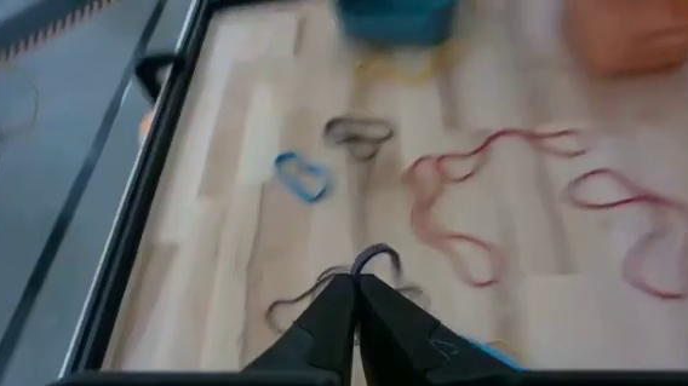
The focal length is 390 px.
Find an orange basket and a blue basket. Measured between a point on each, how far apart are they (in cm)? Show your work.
Orange basket: pixel (629, 35), depth ~ 34.8 cm
Blue basket: pixel (382, 22), depth ~ 44.8 cm
Gap in the image plane ~ 21.5 cm
Depth gap = 44.8 - 34.8 = 10.0 cm
Distance = sqrt(gap in the image plane**2 + depth gap**2) = sqrt(21.5**2 + 10.0**2) = 23.7 cm
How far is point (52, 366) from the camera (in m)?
1.316
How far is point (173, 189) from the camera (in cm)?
43.7
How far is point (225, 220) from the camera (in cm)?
40.2
